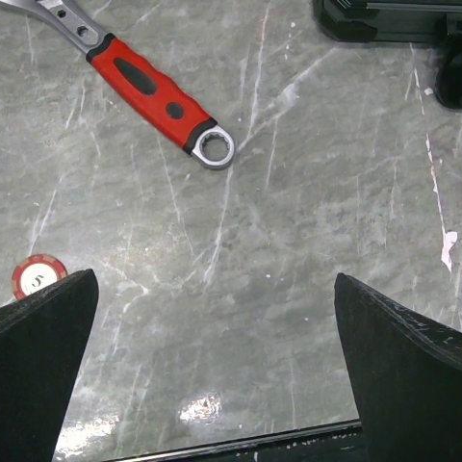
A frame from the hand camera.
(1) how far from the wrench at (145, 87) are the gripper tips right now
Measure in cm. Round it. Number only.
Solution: 21
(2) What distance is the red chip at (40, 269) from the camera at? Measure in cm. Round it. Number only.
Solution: 31
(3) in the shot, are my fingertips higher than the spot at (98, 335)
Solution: yes
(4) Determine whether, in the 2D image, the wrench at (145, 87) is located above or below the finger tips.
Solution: above
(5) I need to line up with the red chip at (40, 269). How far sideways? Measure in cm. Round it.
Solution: left by 14
